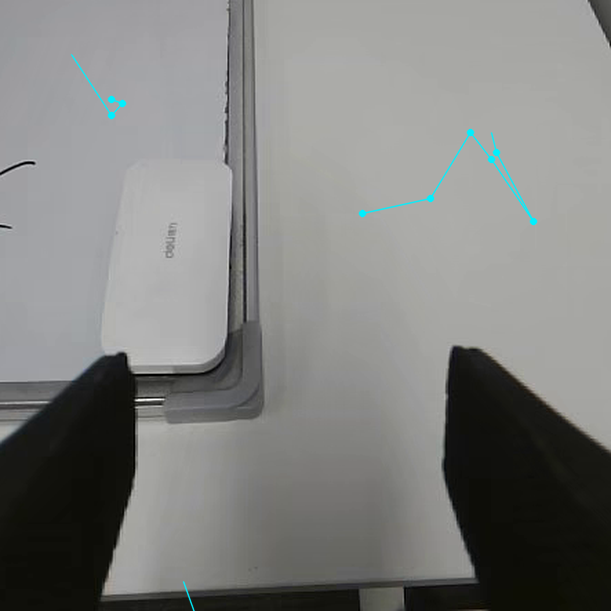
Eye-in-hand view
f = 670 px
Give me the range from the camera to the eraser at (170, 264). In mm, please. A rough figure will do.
353 mm
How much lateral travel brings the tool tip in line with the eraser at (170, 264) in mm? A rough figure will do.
left: 58 mm
